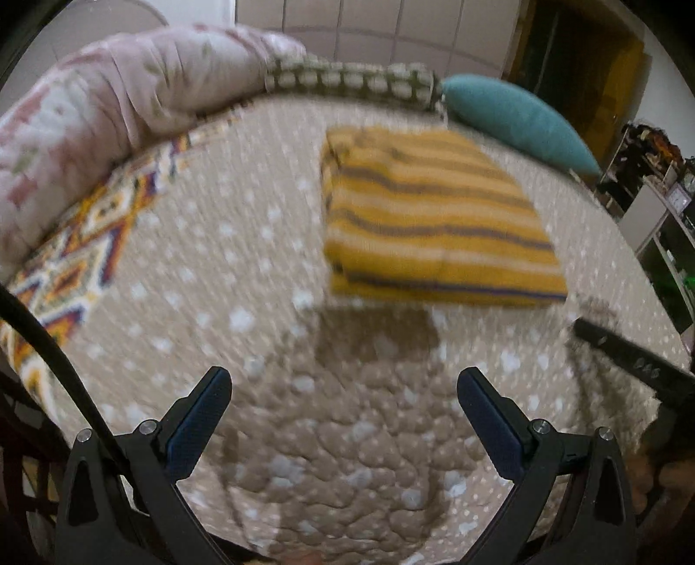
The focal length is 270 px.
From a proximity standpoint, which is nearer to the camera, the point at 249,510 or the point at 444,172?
the point at 249,510

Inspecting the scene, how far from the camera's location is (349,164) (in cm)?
16.8

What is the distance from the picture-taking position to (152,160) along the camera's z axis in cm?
29.9

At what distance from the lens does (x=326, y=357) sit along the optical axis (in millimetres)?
153

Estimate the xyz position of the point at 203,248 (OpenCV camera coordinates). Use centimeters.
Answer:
(-11.7, -3.4, 19.5)

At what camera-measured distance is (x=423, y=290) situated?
0.537 ft

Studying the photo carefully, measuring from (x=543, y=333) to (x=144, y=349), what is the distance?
0.29 meters

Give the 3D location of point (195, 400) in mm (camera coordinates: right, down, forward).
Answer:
(-53, 39, 78)

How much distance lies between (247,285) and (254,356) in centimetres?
5.4

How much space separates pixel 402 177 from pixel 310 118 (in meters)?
0.33

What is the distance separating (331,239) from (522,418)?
4.63 inches

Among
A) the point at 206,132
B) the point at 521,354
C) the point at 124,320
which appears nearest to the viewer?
the point at 124,320

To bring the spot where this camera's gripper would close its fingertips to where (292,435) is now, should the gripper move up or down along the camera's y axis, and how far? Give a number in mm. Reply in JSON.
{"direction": "down", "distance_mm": 40}

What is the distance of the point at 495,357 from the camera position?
0.525 feet

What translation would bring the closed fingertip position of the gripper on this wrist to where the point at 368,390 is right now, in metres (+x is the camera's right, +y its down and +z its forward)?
(0.013, 0.021, 0.013)

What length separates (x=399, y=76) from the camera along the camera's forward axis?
420mm

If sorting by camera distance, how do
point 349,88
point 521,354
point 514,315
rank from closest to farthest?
point 521,354, point 514,315, point 349,88

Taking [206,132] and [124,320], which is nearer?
[124,320]

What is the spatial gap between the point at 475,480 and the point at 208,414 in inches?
5.73

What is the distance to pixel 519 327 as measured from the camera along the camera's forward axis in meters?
0.18

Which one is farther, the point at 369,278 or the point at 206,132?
the point at 206,132

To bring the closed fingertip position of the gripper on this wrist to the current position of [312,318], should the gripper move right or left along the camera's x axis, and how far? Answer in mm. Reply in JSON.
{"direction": "left", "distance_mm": 21}

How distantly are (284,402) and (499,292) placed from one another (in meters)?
0.15

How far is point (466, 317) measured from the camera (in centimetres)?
17.9

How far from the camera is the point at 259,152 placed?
30.3 centimetres

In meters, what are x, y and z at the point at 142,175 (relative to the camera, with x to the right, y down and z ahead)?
(-0.285, -0.161, 0.267)

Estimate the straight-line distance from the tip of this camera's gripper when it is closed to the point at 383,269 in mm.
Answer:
53
